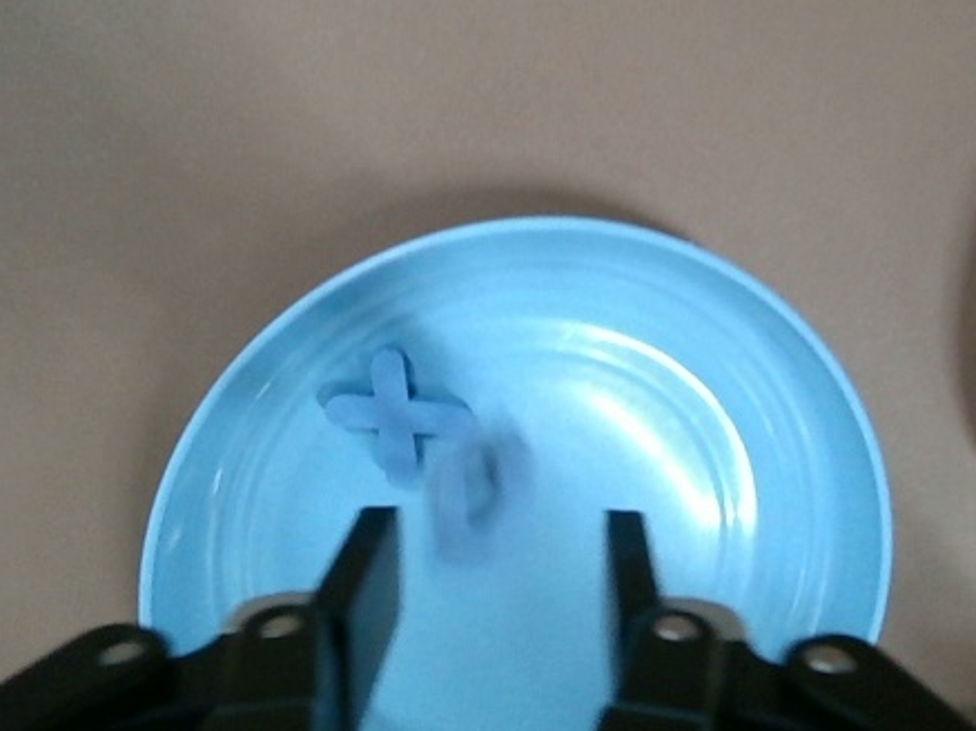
From fingertips to the blue plate at (633, 375), what's the distance?
8.8 centimeters.
